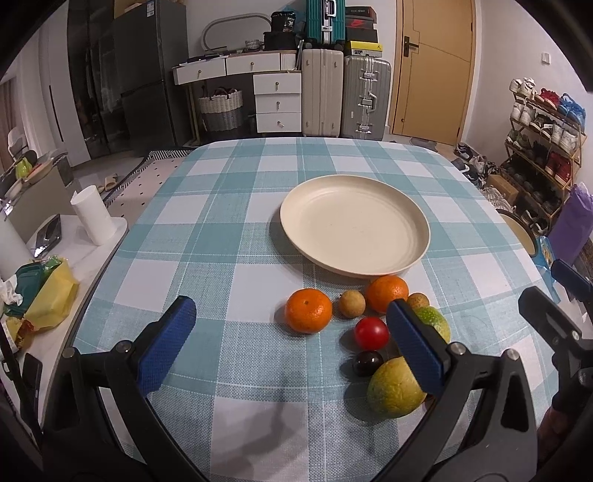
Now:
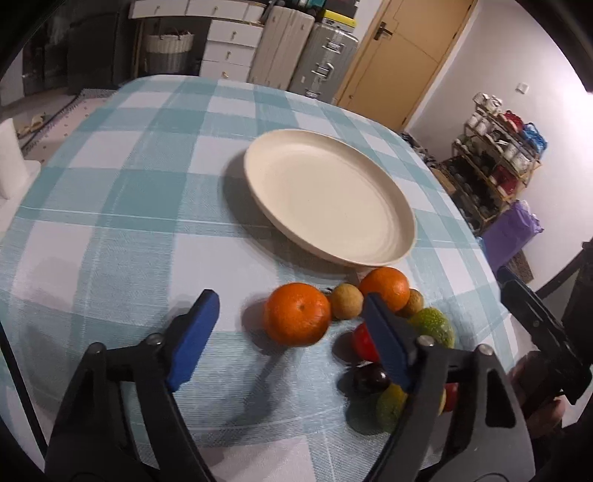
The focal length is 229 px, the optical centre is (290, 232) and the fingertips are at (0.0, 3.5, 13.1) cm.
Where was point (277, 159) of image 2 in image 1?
[307, 204]
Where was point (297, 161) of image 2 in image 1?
[324, 202]
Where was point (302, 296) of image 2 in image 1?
[308, 296]
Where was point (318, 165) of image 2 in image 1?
[343, 202]
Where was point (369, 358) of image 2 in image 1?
[364, 347]
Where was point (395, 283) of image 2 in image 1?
[392, 287]
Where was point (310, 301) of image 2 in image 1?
[313, 300]
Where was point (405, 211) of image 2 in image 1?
[422, 226]
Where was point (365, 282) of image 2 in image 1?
[369, 288]
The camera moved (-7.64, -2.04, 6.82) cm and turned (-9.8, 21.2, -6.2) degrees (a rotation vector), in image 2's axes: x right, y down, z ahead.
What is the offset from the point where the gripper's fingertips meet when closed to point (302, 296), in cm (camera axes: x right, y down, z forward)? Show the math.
Same point in image 1: (308, 296)
Lens distortion: small
Corrected for the turn = (308, 296) rotated by (9.8, -21.2, 6.2) degrees = (217, 254)
Disparity in x = 217 - 302 = -85 px
Pixels from centre = 217 - 290 = -73 px
Depth = (focal length · move right - pixels from centre · move ahead) / disparity = (229 · (-7.64) - (-73) · 6.82) / (-85) = (-1749.56 - (-497.86)) / (-85) = -1251.7 / (-85) = 14.7 cm
Right of the camera = (x - centre x) · depth / focal length = (302 - 290) · 14.7 / 229 = 0.8 cm
Down from the camera = (y - centre y) · depth / focal length = (296 - 232) · 14.7 / 229 = 4.1 cm
Offset = (right, down, depth) - fingertips = (0.8, 4.1, 14.7) - (0.0, 3.5, 13.1) = (0.8, 0.6, 1.6) cm
Between the fingers? maybe
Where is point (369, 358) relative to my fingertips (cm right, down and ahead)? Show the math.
Same point in image 1: (364, 347)
Lens distortion: noticeable, but triangulation still works here
Corrected for the turn = (364, 347) rotated by (9.8, -21.2, 6.2) degrees = (265, 300)
Disparity in x = 265 - 369 = -104 px
Pixels from centre = 265 - 290 = -25 px
Depth = (focal length · move right - pixels from centre · move ahead) / disparity = (229 · (-7.64) - (-25) · 6.82) / (-104) = (-1749.56 - (-170.5)) / (-104) = -1579.06 / (-104) = 15.2 cm
Right of the camera ≈ 6.2 cm
Down from the camera ≈ 9.9 cm
Offset = (right, down, depth) - fingertips = (6.2, 9.9, 15.2) - (0.0, 3.5, 13.1) = (6.2, 6.4, 2.1) cm
Between the fingers? no
